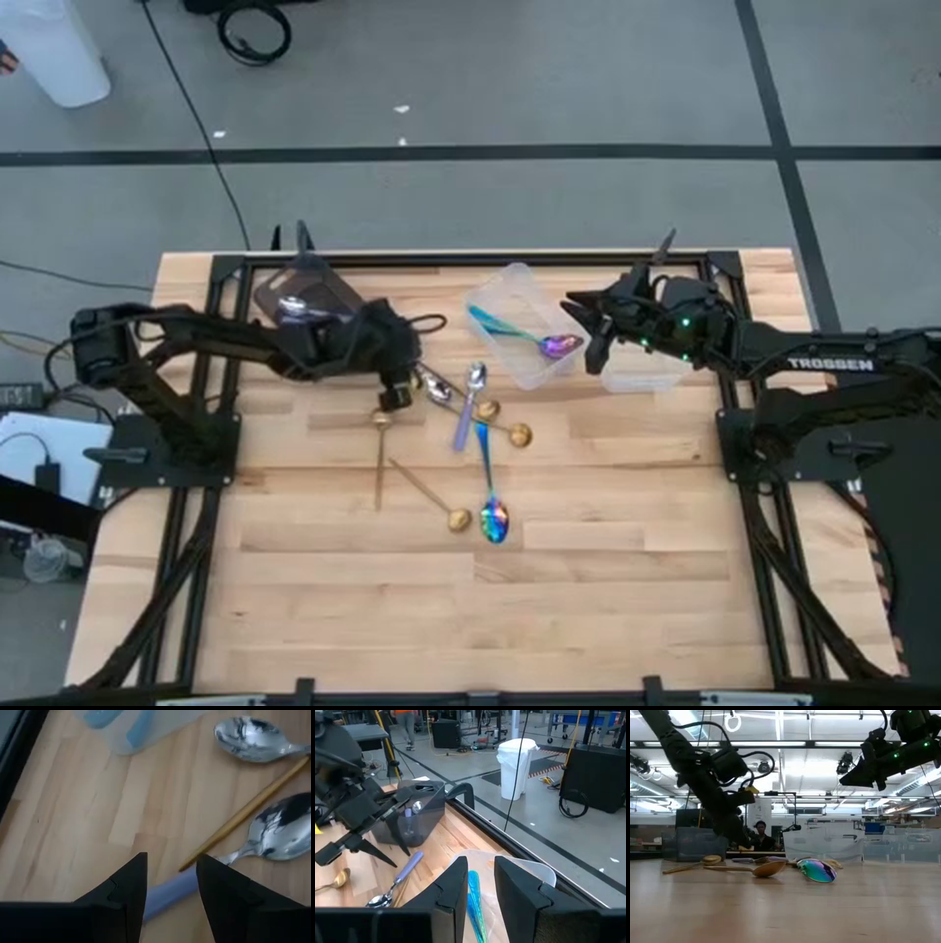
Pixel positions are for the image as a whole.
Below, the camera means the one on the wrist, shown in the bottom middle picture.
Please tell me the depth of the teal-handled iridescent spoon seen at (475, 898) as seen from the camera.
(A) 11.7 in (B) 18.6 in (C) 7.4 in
A

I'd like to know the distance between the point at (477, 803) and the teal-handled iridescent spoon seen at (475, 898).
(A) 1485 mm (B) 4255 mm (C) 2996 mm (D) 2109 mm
D

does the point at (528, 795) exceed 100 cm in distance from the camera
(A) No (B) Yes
B

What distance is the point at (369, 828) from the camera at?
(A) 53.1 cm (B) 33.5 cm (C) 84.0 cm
B

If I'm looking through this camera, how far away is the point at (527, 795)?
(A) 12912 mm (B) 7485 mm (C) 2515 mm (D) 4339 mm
C

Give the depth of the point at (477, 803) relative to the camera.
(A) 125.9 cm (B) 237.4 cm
B

